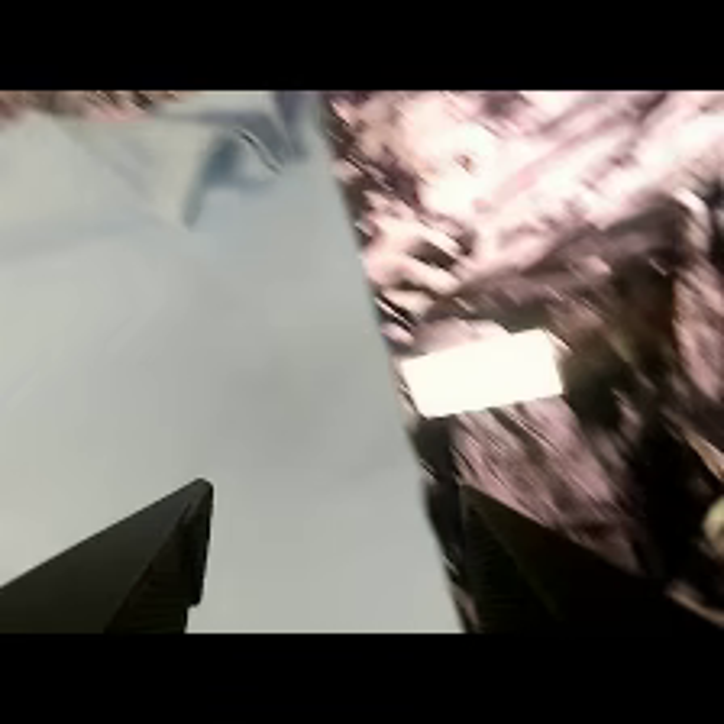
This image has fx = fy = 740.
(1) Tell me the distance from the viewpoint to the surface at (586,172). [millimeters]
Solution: 278 mm
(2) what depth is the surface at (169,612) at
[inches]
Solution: 6.3 in
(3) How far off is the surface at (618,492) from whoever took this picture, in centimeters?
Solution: 30.5 cm
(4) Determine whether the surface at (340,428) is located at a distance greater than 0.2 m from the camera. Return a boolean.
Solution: true
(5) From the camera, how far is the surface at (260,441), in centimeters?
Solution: 38.6 cm
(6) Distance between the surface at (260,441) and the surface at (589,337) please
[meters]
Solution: 0.172 m
